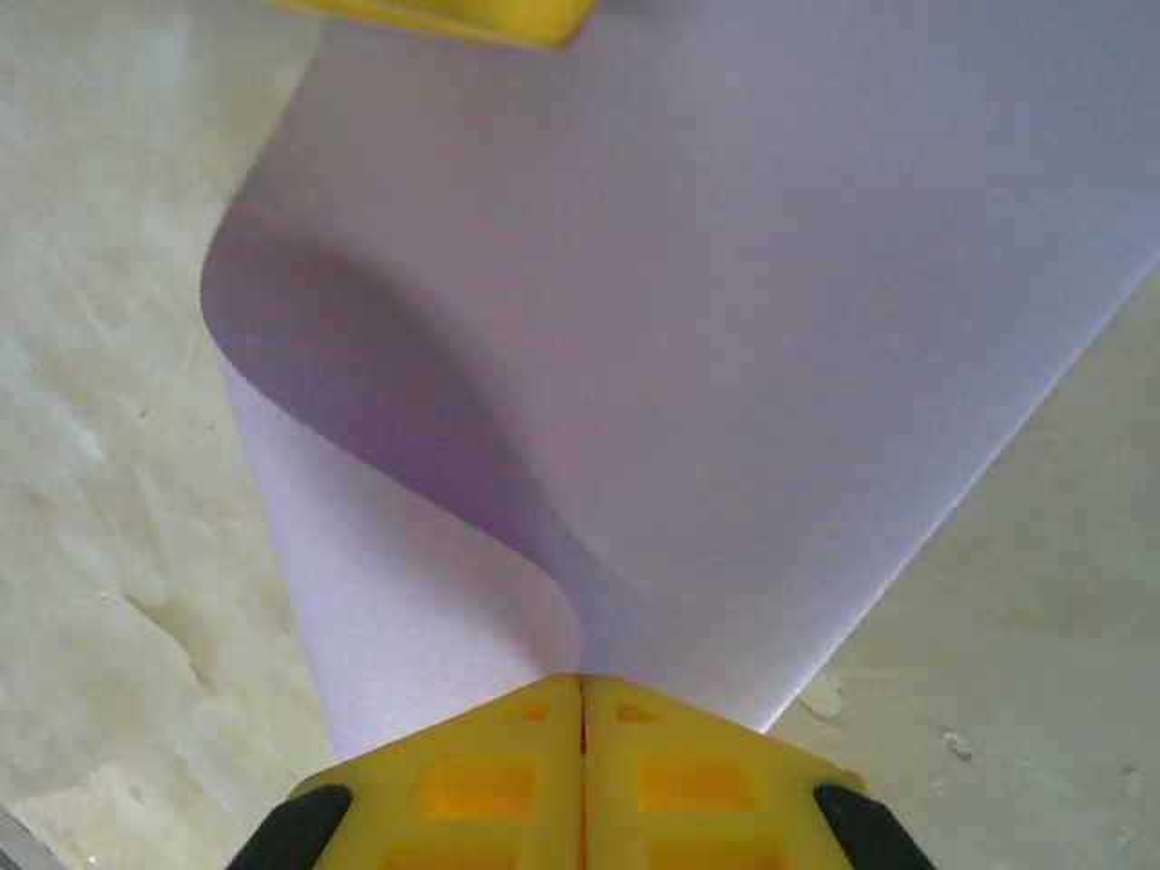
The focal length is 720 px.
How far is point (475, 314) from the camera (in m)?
0.096
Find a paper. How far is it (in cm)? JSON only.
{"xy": [675, 309], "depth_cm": 8.6}
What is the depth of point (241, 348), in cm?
11.3
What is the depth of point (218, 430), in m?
0.120
